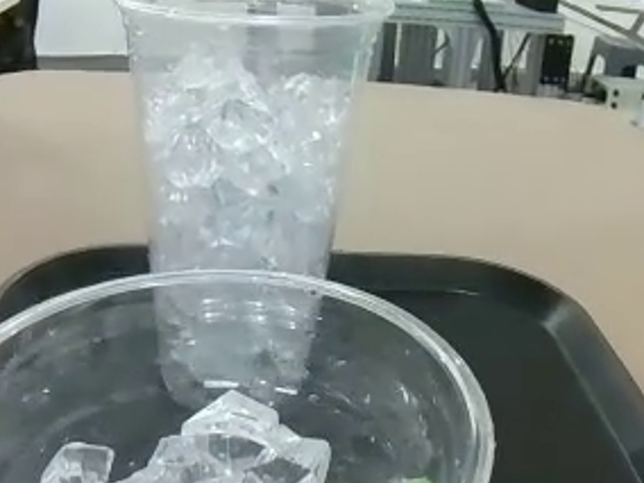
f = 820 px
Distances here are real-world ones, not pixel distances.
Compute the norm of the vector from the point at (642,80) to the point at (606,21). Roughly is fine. About 0.23m.
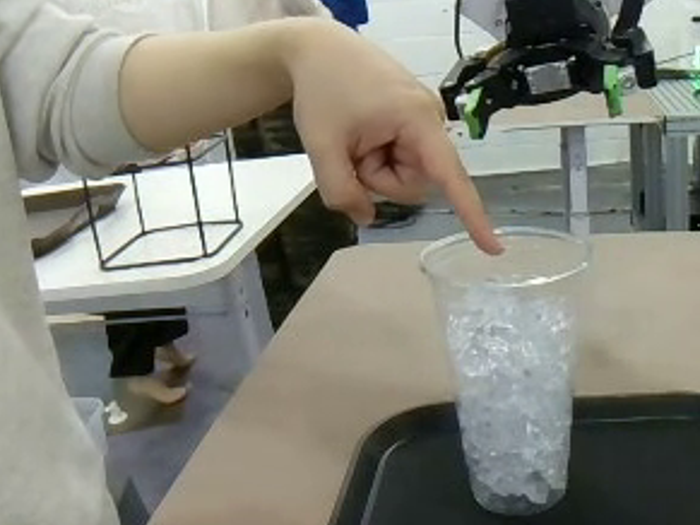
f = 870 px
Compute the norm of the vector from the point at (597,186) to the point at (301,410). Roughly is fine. About 3.33m.
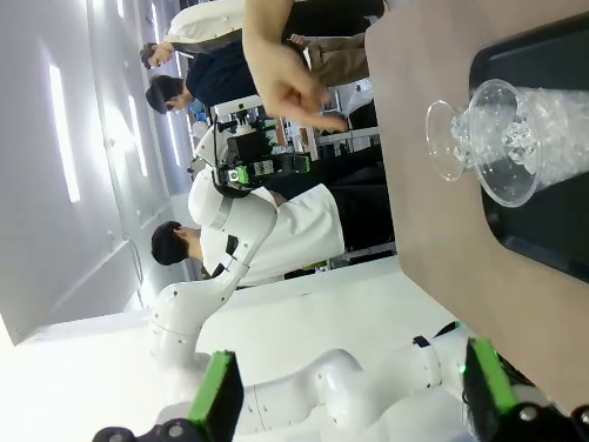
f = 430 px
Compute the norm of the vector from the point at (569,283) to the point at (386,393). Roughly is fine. About 0.47m.
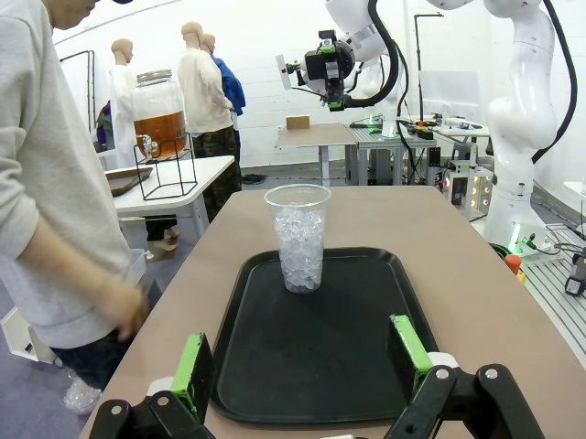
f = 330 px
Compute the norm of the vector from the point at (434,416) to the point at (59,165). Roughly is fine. About 0.53m.
